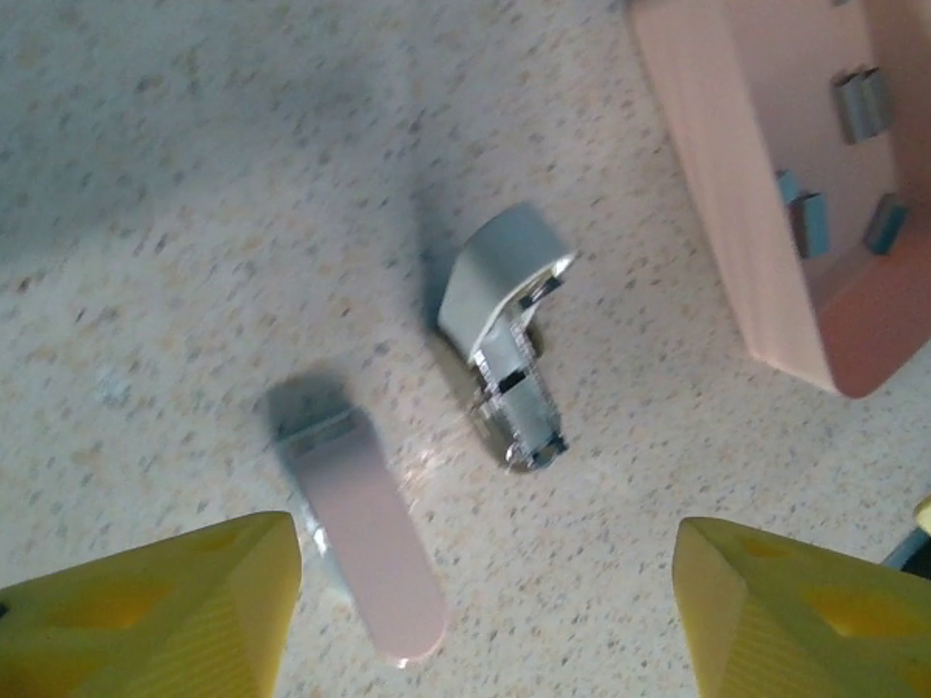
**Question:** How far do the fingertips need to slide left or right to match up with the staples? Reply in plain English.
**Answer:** The lateral move that lines the hand up with the staples is 0.160 m to the right.

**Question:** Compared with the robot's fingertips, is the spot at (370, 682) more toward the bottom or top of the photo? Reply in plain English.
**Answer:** The spot at (370, 682) is closer to the bottom edge than the robot's fingertips.

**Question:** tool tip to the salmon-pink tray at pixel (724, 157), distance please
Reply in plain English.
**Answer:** The salmon-pink tray lies roughly 0.160 m from the fingertips.

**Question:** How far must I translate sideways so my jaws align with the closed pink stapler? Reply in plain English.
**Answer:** The horizontal offset in the image from the tool tip to the closed pink stapler is 0.030 m to the left.

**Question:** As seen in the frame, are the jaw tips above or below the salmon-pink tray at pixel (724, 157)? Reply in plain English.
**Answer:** In the frame, the jaw tips are below the salmon-pink tray at pixel (724, 157).

